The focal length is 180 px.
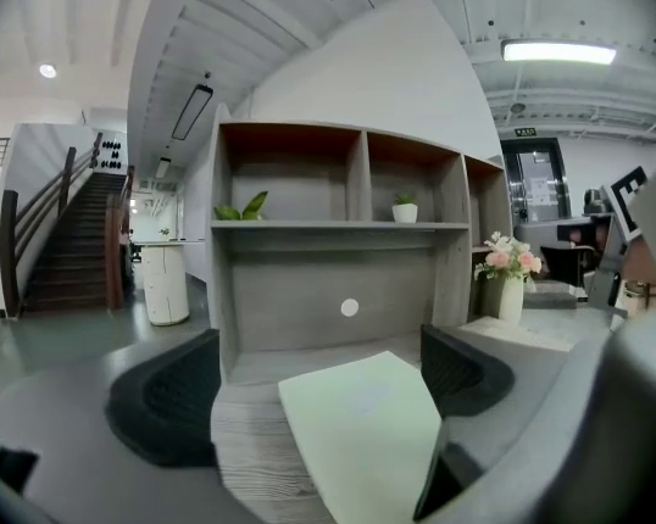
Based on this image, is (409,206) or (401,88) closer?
(409,206)

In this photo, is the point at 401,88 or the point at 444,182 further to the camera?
the point at 401,88

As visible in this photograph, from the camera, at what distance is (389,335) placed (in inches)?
21.65

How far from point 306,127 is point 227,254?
12.87 inches

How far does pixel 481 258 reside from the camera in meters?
0.50

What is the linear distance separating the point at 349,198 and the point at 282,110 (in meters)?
1.46

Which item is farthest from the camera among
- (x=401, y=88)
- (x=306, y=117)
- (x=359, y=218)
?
(x=306, y=117)

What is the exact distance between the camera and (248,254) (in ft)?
1.40

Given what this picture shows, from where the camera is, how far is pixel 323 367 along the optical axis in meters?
0.41

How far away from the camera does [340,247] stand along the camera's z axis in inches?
18.60

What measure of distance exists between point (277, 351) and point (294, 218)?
36.1 cm

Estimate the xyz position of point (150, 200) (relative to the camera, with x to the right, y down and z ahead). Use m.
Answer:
(-4.182, -1.348, 3.101)

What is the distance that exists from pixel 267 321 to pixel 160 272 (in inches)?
56.15

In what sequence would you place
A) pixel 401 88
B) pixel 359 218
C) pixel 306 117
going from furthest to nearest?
pixel 306 117, pixel 401 88, pixel 359 218

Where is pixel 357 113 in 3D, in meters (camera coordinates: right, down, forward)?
(0.185, -0.861, 0.870)

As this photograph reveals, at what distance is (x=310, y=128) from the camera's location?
31.8 centimetres

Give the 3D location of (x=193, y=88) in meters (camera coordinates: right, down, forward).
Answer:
(-1.558, -1.974, 1.252)

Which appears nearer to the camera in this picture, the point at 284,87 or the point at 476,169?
the point at 476,169

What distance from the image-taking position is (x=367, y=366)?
34.1 centimetres

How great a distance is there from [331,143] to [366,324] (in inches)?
19.66

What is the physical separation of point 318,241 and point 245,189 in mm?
230

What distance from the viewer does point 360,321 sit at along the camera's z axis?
20.54 inches

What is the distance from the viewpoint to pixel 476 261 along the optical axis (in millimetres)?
504
